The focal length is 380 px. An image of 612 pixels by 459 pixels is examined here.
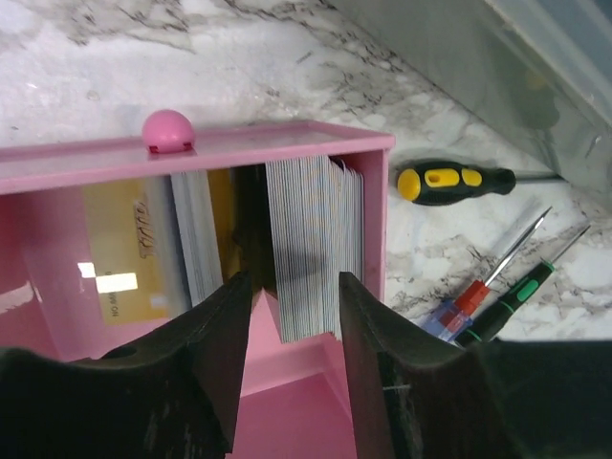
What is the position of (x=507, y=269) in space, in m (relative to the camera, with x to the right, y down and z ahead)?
(0.156, 0.029, 0.293)

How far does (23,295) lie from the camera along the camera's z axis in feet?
0.53

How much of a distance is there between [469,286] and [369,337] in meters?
0.23

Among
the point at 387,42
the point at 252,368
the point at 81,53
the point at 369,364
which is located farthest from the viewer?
the point at 252,368

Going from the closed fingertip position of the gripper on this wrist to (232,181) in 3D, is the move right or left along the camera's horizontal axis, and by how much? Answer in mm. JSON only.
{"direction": "left", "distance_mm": 28}

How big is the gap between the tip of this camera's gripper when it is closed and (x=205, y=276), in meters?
0.04

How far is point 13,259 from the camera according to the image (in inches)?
6.17

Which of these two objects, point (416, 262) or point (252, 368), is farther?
point (416, 262)

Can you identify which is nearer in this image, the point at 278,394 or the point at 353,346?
the point at 353,346

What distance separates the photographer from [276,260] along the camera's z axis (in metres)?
0.15

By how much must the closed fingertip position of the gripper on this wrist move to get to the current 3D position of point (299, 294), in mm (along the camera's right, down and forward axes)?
(2, 7, 11)

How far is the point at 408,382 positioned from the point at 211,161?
0.09 m

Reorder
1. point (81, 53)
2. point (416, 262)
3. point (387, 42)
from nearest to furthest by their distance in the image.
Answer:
point (81, 53) → point (387, 42) → point (416, 262)

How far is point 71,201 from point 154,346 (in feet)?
0.40

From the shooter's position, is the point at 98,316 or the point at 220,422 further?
the point at 98,316

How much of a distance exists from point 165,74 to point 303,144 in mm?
83

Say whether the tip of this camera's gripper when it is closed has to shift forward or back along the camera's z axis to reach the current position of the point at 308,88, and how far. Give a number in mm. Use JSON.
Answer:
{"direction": "forward", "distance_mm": 42}

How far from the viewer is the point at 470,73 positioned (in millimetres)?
161

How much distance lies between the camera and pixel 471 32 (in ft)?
0.39

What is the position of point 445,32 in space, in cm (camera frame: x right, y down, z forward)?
(5.0, -7.3, 13.7)

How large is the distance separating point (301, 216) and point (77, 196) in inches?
4.08

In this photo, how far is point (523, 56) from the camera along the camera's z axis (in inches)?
4.34

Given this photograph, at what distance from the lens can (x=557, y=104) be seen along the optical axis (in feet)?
0.44

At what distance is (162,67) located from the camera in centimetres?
16.5

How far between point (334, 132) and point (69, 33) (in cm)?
11.5

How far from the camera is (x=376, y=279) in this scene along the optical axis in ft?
0.51

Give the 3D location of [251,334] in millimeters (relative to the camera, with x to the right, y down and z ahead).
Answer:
(-35, 61, 224)
